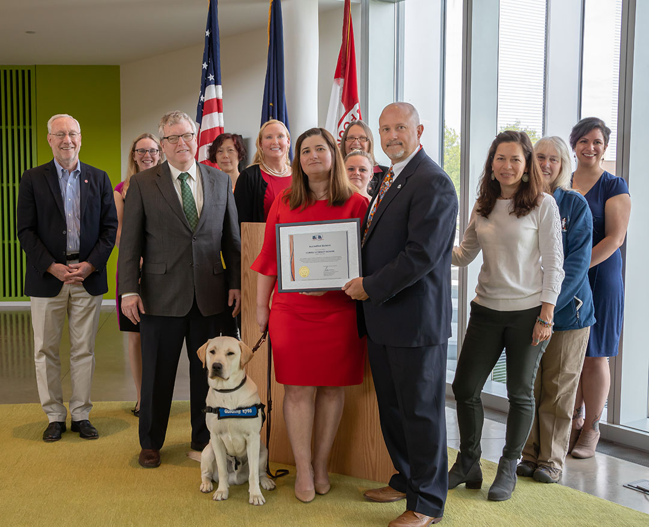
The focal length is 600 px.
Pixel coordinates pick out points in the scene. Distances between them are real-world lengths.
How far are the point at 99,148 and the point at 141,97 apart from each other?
106 centimetres

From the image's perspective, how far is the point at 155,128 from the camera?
347 inches

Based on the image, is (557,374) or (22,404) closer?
(557,374)

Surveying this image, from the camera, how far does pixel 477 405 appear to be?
9.30 feet

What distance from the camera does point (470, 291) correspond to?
4.67 meters

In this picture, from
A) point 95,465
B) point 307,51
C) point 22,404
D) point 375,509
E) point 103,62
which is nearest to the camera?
point 375,509

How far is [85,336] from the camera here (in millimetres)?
3637

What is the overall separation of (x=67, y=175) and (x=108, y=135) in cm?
621

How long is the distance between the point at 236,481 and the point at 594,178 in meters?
2.54

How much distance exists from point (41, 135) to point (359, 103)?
613 cm

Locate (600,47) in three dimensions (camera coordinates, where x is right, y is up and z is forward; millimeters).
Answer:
(1797, 1408, 3902)

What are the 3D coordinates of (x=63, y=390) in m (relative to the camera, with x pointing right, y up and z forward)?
(-2.08, -1.01, 4.78)

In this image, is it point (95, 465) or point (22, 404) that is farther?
point (22, 404)

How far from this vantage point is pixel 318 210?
2.65 m

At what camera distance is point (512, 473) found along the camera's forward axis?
286 cm

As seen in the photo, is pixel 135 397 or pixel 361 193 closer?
pixel 361 193

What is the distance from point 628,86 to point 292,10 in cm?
318

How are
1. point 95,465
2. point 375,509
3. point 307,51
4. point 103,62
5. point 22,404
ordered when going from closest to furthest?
point 375,509
point 95,465
point 22,404
point 307,51
point 103,62

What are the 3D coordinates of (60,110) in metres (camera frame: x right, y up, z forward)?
(-4.14, 2.39, 9.39)

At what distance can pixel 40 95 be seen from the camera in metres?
9.26

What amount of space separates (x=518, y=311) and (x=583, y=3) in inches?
98.4

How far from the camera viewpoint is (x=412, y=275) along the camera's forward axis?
2.29 metres

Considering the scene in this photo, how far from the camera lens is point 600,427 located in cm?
373
